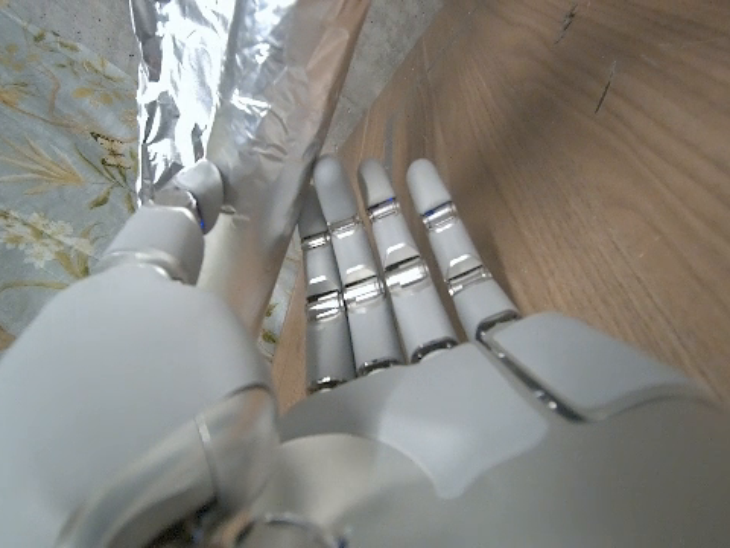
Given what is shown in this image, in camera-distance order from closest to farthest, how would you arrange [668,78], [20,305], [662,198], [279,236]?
[279,236]
[662,198]
[668,78]
[20,305]

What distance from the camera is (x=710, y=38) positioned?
18.0 cm

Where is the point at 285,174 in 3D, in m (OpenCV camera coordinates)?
(-0.029, -0.033, 0.120)

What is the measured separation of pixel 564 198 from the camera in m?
0.20

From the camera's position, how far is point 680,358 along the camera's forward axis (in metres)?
0.13

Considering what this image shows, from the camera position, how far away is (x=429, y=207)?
0.14 metres

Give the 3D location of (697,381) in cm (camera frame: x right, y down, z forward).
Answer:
(10.5, 3.2, 11.7)

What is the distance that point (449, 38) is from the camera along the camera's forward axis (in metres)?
0.53

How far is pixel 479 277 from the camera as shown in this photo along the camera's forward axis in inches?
4.56

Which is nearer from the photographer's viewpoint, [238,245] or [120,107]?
[238,245]

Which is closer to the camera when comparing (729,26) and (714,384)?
(714,384)

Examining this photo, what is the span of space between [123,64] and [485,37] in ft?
2.57

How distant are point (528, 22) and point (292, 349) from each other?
422 mm

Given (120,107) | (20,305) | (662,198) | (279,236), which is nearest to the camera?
(279,236)

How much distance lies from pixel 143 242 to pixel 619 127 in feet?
0.76

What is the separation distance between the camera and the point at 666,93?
184mm

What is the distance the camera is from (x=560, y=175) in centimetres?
21.4

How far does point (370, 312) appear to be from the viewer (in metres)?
0.11

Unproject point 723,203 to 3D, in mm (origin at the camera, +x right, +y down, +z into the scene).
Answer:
(134, -24, 141)

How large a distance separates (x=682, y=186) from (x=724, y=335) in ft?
0.21

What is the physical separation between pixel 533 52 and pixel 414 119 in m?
0.20

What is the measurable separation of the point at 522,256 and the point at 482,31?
348 mm

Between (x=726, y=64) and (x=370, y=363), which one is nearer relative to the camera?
(x=370, y=363)
